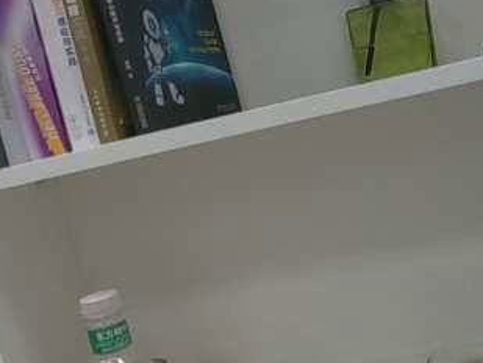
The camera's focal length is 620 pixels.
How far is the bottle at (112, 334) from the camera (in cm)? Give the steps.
Physical size: about 4.0 cm
Edges: (88, 339), (130, 332)
Size in pixels = sqrt((130 - 88)^2 + (339 - 332)^2) = 43 px
Distance from the camera = focal length * physical size / size in pixels = 620 * 4.0 / 43 = 57.7 cm
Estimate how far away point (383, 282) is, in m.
0.769
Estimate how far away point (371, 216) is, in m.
0.754
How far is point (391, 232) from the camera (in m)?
0.755
